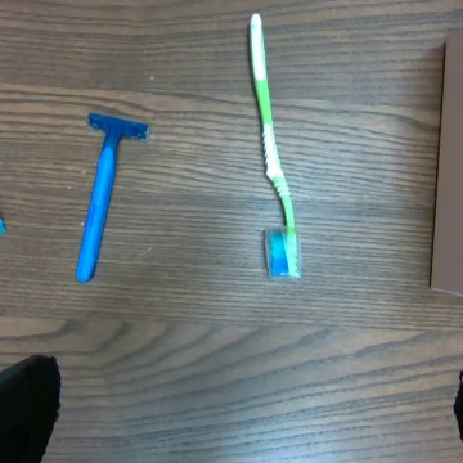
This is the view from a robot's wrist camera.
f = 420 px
How far does the green toothbrush at [282, 237] sit from the gripper fingertips? No need to be exact. Answer in a sentence.
The fingertips are 19 cm from the green toothbrush at [282, 237].
how much do we shift the wrist sideways to center the fingers on the blue razor at [121, 129]
No need to be exact. Answer in a sentence.
My estimate is 9 cm to the left.
wrist camera vertical offset from the gripper's centerline to the blue razor at [121, 129]
No need to be exact. Answer in a sentence.
Nudge it 1 cm up.
